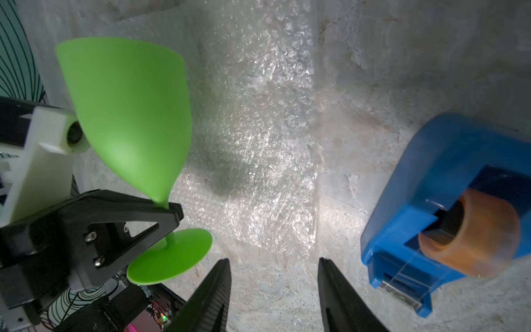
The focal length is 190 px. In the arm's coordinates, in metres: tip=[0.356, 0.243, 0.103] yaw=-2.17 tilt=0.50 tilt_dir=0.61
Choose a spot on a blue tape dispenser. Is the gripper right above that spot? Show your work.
Blue tape dispenser: pixel (430, 200)
Where the gripper would land: (317, 192)
Offset right in the image ≈ 0.069 m
Offset up in the image ≈ 0.030 m, after correcting for the viewing angle (in raw pixels, the point is below the landing spot)
Image right, in the arm's axes = (cos(yaw), sin(yaw)) = (cos(-2.17), sin(-2.17)) = (-0.564, -0.826)
Image up, in the arm's axes = (-sin(yaw), cos(yaw)) = (0.826, -0.564)
Move = offset right · image right + offset up · image up = 0.069 · (-0.564, -0.826) + 0.030 · (0.826, -0.564) = (-0.014, -0.074) m
Target = tip + move = (0.356, 0.243) + (-0.014, -0.074) = (0.342, 0.169) m
Length of the move = √((-0.014)² + (-0.074)²) = 0.075 m
Lined up (within 0.02 m)? 0.075 ≥ 0.02, so no
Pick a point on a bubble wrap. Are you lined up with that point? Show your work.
Bubble wrap: pixel (267, 138)
Where the gripper would land: (317, 192)
Offset right in the image ≈ -0.054 m
Offset up in the image ≈ 0.045 m
Image right, in the arm's axes = (cos(yaw), sin(yaw)) = (cos(-2.17), sin(-2.17)) = (-0.564, -0.826)
Image up, in the arm's axes = (-sin(yaw), cos(yaw)) = (0.826, -0.564)
Move = offset right · image right + offset up · image up = -0.054 · (-0.564, -0.826) + 0.045 · (0.826, -0.564) = (0.068, 0.019) m
Target = tip + move = (0.356, 0.243) + (0.068, 0.019) = (0.424, 0.262) m
Length of the move = √(0.068² + 0.019²) = 0.071 m
Lined up (within 0.02 m)? 0.071 ≥ 0.02, so no
